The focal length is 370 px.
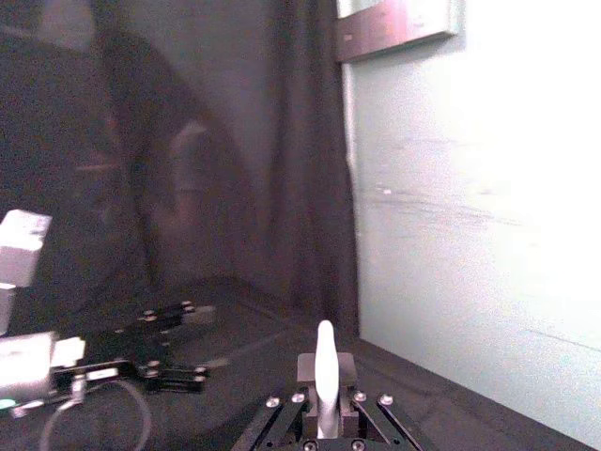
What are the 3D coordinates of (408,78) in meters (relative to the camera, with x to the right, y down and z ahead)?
(0.224, -0.304, 0.758)

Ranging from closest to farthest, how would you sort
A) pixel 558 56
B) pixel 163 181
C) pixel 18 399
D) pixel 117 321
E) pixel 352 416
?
1. pixel 352 416
2. pixel 18 399
3. pixel 558 56
4. pixel 117 321
5. pixel 163 181

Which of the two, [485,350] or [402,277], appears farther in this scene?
[402,277]

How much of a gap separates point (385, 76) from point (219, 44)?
360 millimetres

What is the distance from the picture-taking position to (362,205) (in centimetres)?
92.3

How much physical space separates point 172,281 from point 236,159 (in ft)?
1.04

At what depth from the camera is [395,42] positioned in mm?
724

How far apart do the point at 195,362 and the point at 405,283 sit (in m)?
0.52

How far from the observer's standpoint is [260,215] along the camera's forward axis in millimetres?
894

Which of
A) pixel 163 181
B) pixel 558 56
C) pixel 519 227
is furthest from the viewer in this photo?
pixel 163 181

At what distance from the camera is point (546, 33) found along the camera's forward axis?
0.57 metres

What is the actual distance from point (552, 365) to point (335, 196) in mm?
542

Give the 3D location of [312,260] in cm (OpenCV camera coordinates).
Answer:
(3.1, 8.8, 94.2)

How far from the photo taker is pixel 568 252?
605mm

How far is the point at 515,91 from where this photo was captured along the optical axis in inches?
24.27

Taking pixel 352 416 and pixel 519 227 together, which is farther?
pixel 519 227

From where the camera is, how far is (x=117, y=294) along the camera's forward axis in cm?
79.1

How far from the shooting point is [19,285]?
26.9 centimetres

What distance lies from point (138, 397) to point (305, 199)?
56.7 centimetres

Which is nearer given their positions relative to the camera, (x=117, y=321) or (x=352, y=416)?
(x=352, y=416)

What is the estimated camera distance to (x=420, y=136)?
766 millimetres

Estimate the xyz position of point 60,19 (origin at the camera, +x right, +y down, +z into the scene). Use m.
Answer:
(-0.412, -0.356, 0.631)

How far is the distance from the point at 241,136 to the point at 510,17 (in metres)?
0.55
